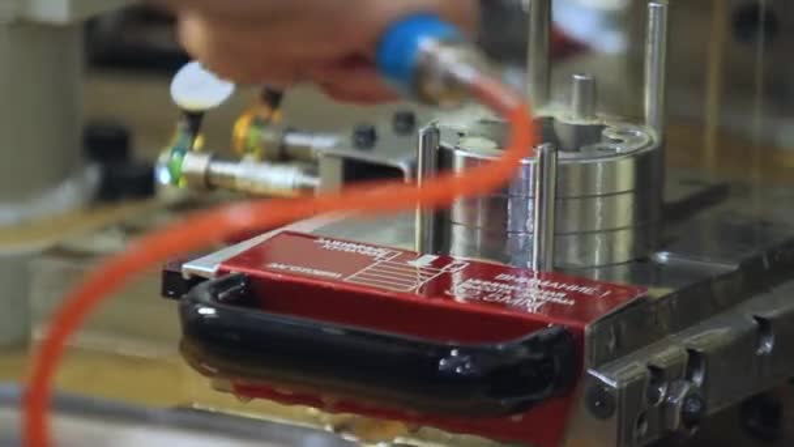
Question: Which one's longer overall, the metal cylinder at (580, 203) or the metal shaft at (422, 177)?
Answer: The metal cylinder.

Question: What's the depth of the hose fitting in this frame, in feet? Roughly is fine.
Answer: 3 feet.

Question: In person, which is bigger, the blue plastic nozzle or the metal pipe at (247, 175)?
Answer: In real life, the metal pipe.

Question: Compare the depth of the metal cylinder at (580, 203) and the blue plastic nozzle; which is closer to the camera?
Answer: The blue plastic nozzle is closer.

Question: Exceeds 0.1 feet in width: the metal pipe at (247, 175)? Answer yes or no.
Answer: No

